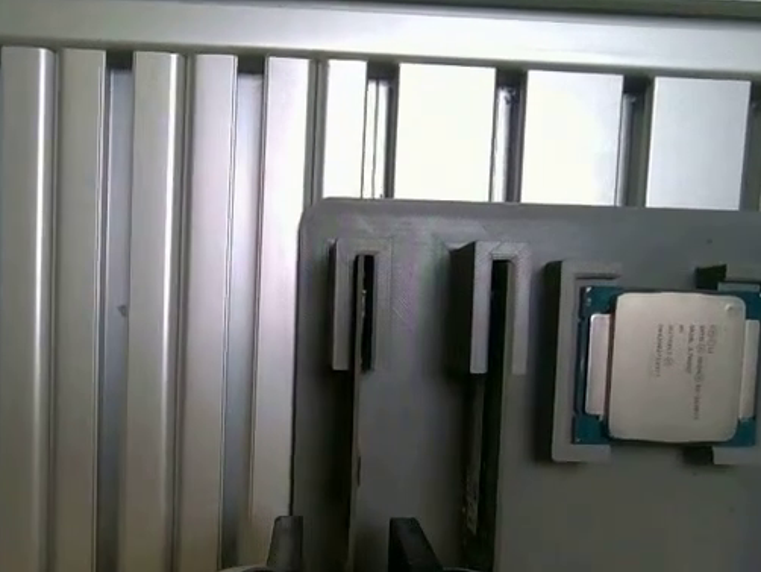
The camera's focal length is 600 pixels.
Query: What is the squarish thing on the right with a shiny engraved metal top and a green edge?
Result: It's a computer processor.
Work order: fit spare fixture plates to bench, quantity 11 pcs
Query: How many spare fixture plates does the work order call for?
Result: 11 pcs
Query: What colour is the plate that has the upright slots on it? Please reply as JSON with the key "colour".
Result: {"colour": "grey"}
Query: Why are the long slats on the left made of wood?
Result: They're metal, not wood.
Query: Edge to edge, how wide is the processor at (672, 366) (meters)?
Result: That'd be about 0.051 meters.
